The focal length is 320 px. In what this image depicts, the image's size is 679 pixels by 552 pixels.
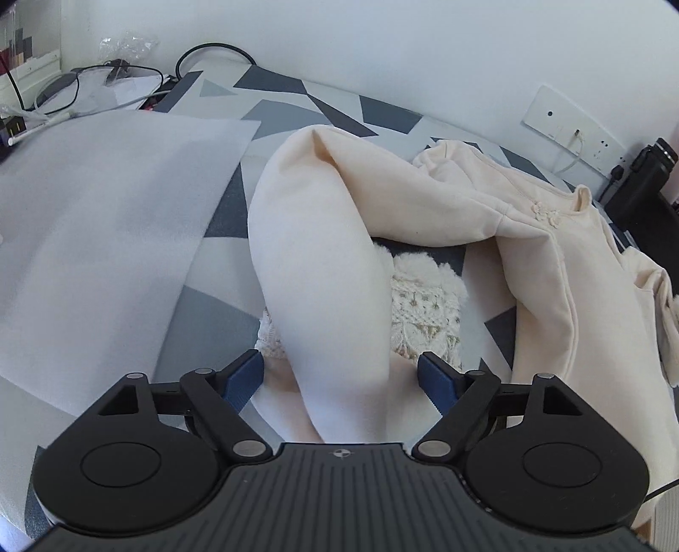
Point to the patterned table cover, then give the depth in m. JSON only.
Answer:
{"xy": [297, 102], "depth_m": 0.365}

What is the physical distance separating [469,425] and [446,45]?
51.0 cm

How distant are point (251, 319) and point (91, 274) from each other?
0.118 m

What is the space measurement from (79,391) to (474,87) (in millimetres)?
596

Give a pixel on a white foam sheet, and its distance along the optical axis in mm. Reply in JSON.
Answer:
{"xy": [106, 221], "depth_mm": 187}

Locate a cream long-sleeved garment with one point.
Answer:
(548, 238)

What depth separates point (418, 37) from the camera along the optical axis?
14.13 inches

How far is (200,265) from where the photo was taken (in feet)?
0.618

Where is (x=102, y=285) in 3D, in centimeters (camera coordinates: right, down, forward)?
(-15.1, 0.2, 16.0)

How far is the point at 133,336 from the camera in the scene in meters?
0.149

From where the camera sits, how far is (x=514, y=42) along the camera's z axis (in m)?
0.333

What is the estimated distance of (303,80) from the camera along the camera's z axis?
0.418 meters

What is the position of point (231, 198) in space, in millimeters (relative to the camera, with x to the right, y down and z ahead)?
(-84, -65, 230)

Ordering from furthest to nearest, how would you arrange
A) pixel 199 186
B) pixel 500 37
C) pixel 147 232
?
pixel 500 37 > pixel 199 186 > pixel 147 232

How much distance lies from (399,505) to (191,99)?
442 mm

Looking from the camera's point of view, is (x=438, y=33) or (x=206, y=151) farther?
(x=438, y=33)

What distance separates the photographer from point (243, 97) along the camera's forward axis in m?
0.349

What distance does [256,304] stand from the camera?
0.599ft

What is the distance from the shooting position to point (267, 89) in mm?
375

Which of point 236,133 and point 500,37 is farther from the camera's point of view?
point 500,37
